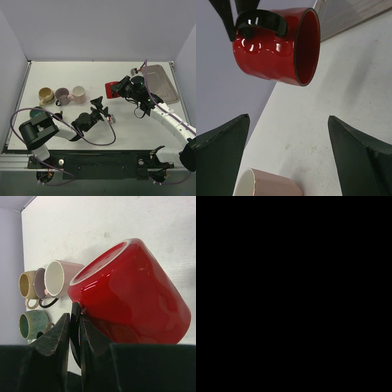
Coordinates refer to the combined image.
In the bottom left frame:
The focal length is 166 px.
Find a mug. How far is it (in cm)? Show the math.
Position in the image: (133, 301)
Opposite edges: (104, 324), (168, 277)
Apparent size = √((168 − 104)² + (324 − 277)²) = 79 px
Real size ≈ 6.4 cm
Depth = focal length × real size / apparent size = 166 × 6.4 / 79 = 13.4 cm
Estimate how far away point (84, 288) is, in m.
0.13
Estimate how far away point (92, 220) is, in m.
0.43
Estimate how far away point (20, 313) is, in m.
0.80
